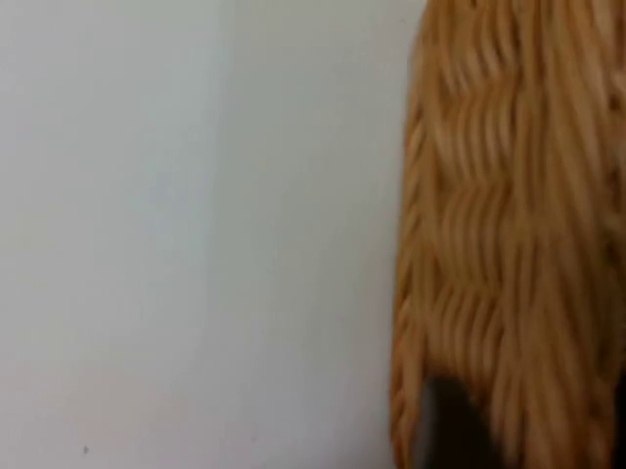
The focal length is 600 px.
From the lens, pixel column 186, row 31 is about 12.9 cm away.
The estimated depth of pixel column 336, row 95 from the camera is 15.0 cm.
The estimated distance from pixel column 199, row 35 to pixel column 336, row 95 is 3.7 cm.
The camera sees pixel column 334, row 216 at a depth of 14.8 cm.
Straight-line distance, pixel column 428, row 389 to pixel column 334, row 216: 5.4 cm.
